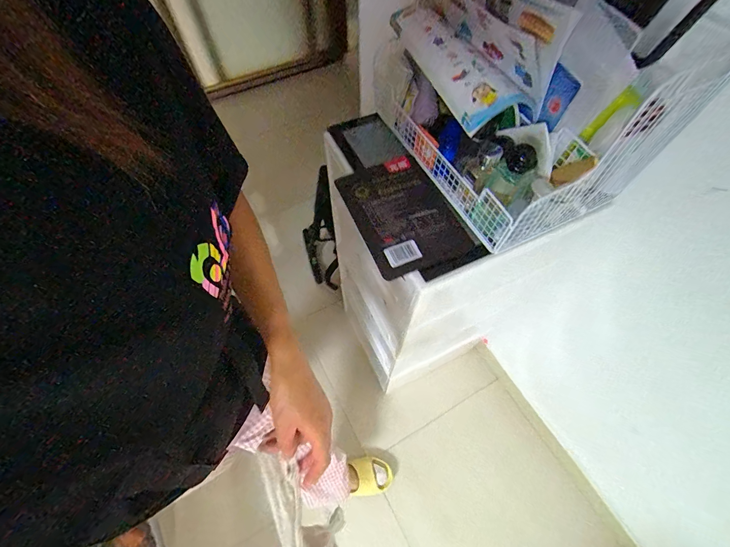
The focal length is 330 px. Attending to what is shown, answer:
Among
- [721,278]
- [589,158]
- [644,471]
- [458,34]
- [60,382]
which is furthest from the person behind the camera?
[644,471]

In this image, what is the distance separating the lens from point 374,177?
607 millimetres

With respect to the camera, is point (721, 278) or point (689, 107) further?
point (721, 278)

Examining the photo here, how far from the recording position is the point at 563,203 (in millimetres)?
478

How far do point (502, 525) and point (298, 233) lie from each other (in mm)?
1345

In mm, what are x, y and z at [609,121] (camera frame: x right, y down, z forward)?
(288, -179, 392)

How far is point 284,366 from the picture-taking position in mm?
375

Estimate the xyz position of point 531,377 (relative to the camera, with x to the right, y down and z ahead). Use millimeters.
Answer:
(598, 375, 1199)

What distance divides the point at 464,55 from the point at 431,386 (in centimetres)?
116.2

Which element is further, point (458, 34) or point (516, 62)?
point (458, 34)

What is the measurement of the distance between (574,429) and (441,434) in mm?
450

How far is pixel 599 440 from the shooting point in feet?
3.566

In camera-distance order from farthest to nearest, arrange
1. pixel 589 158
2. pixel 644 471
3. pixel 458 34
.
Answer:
pixel 644 471 → pixel 458 34 → pixel 589 158

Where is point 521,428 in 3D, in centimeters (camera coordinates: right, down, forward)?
(57.0, 56.4, 121.3)

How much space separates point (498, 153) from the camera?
0.473m

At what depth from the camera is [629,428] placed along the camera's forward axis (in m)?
1.023

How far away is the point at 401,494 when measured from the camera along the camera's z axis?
1.150 meters

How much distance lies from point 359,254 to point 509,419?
90.1 cm

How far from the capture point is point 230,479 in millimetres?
1187

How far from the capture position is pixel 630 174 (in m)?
0.529

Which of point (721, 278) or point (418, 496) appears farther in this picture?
point (418, 496)

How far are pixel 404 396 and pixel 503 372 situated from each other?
1.275 feet

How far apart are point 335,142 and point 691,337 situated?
1.019 metres
